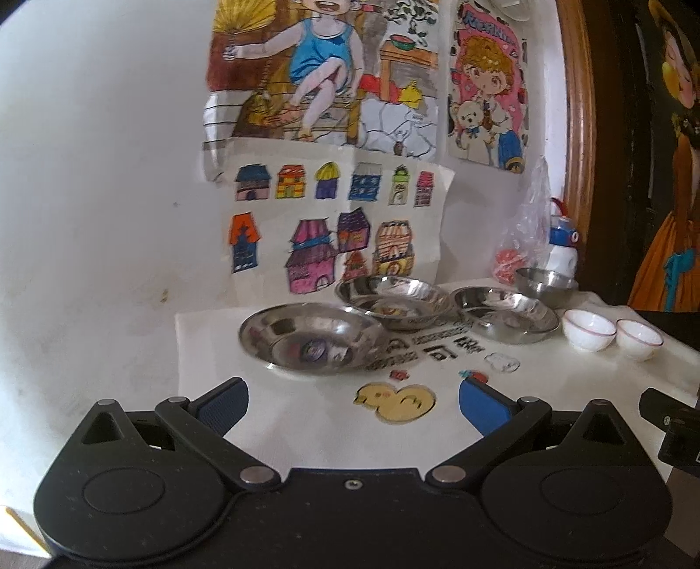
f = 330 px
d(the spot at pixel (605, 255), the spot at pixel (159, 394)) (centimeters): 104
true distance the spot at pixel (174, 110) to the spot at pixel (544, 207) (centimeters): 63
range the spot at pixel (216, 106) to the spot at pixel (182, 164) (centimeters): 9
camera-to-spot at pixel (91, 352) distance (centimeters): 36
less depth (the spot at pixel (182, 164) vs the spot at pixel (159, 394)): spot at pixel (182, 164)
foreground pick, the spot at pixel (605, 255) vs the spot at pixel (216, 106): spot at pixel (216, 106)
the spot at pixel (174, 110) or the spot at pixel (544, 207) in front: spot at pixel (174, 110)
